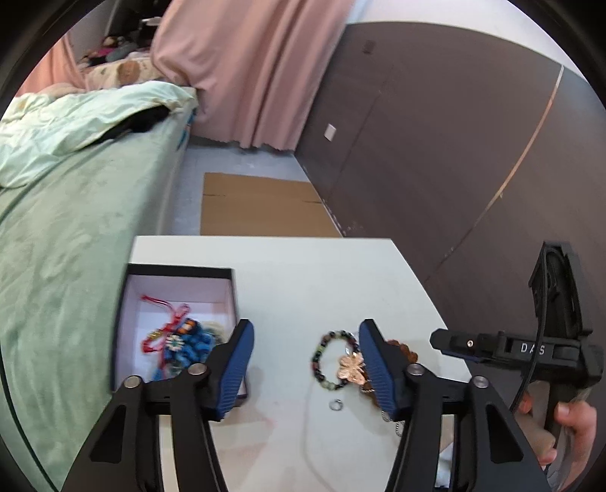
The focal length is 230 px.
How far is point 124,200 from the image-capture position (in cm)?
28.8

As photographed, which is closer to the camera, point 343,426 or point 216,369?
point 216,369

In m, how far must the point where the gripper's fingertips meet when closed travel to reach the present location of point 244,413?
0.120

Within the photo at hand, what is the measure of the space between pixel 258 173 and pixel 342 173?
1.727 feet

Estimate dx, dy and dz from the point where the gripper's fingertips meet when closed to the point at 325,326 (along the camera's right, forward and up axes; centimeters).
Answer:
(2.4, 13.5, -3.9)

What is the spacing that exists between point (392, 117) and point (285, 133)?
87.7cm

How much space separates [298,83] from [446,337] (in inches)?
63.13

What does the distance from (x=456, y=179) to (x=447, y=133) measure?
6.93 inches

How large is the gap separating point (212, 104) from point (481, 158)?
1.453 meters

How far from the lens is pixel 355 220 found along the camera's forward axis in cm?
107.7

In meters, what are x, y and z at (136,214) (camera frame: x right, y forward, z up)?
(-0.264, 0.292, 0.078)

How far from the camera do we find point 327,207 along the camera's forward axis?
1.289 m

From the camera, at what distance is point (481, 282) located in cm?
53.9

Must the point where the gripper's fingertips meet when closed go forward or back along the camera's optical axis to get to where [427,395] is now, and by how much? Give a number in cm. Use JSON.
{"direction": "back", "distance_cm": 7.0}

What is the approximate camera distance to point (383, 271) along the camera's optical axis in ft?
1.203

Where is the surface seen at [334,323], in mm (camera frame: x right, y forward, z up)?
(36, 273, -72)

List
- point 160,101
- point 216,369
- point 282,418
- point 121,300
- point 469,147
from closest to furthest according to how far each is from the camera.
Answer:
point 216,369 → point 121,300 → point 282,418 → point 160,101 → point 469,147

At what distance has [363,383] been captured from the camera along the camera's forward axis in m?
0.220

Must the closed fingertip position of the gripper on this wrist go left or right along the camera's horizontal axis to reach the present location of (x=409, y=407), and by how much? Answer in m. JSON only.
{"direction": "right", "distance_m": 0.035}

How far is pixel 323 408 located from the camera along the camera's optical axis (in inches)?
7.82

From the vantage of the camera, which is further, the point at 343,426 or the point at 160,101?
the point at 160,101

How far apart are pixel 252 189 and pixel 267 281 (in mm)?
1042

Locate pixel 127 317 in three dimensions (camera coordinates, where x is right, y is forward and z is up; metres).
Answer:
(-0.154, 0.156, -0.047)

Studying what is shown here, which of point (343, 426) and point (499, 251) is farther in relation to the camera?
point (499, 251)

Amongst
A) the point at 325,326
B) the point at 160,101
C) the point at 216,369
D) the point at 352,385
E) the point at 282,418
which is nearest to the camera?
the point at 216,369

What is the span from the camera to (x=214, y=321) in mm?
220

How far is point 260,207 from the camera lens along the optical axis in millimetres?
1113
